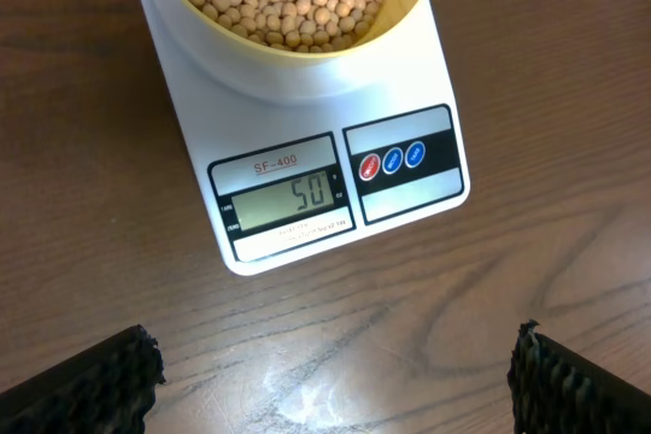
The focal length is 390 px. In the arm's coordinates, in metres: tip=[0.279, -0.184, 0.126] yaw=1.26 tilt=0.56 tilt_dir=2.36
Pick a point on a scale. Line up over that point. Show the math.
Scale: at (328, 158)
Spot straight below the gripper: (271, 283)
Gap right in the image ≈ 0.026 m
Gap up in the image ≈ 0.070 m
Image right, in the arm's axes = (cos(yaw), sin(yaw)) = (cos(1.26), sin(1.26)) = (0.306, 0.952)
Image up, in the arm's axes = (-sin(yaw), cos(yaw)) = (-0.952, 0.306)
Move = gap right × image right + gap up × image up = 0.026 × (0.306, 0.952) + 0.070 × (-0.952, 0.306) = (-0.059, 0.046) m
Target = tip + move = (0.279, -0.184) + (-0.059, 0.046) = (0.220, -0.138) m
Length of the move = √((-0.059)² + 0.046²) = 0.075 m
Lined up already (within 0.02 m)? 0.075 ≥ 0.02, so no
